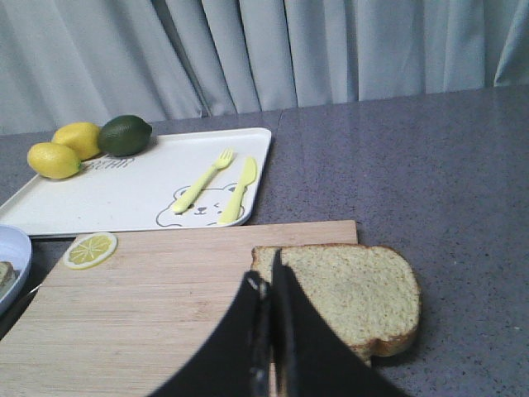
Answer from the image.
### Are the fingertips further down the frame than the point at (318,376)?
No.

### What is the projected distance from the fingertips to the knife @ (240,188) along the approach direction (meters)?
Looks like 0.413 meters.

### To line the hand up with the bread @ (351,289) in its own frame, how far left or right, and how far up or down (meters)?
To center the bread @ (351,289) on the tool axis, the gripper moves 0.071 meters right and 0.128 meters down.

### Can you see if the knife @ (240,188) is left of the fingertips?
Yes.

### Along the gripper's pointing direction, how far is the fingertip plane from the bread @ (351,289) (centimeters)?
19.4 centimeters from the fingertips.

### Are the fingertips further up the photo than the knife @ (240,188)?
No.

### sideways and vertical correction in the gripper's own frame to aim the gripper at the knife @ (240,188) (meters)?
It's 0.035 meters left and 0.120 meters down in the gripper's frame.

